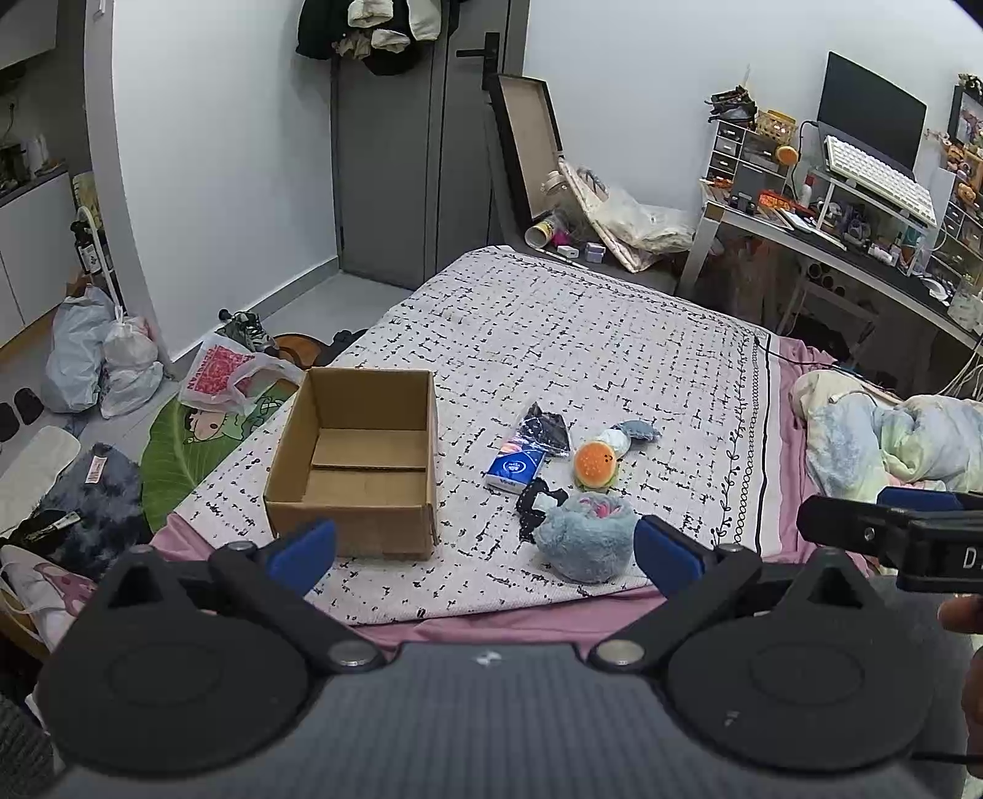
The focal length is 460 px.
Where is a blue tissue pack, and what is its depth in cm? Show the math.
Location: (516, 461)
Edge pixels: (496, 457), (534, 477)
Size in pixels = √((534 − 496)² + (477 − 457)²) = 43 px
True size ≈ 5.0 cm
Depth = focal length × true size ÷ size in pixels = 460 × 5.0 ÷ 43 = 53.5 cm
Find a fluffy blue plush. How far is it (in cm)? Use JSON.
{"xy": [585, 536], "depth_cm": 39.0}
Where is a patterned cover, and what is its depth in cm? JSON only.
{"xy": [507, 328], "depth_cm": 75.2}
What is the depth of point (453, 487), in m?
0.513
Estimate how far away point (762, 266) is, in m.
1.026
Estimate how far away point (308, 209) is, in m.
1.567
